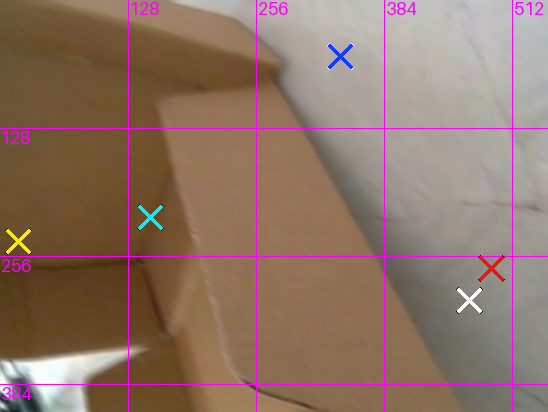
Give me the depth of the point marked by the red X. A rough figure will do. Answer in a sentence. The depth of the point marked by the red X is 6 inches.
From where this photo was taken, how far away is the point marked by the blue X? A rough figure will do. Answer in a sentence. The point marked by the blue X appears at a camera distance of 8 inches.
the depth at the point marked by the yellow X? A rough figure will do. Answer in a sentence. Seen from the camera, the point marked by the yellow X lies at a depth of 11 inches.
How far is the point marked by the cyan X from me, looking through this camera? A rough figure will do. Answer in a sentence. The photo places the point marked by the cyan X at a depth of 12 inches.
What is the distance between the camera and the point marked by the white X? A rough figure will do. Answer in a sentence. Relative to the camera, the point marked by the white X sits at a depth of 6 inches.
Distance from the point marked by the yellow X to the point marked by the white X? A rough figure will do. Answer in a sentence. The estimated distance from the point marked by the yellow X to the point marked by the white X is 8 inches.
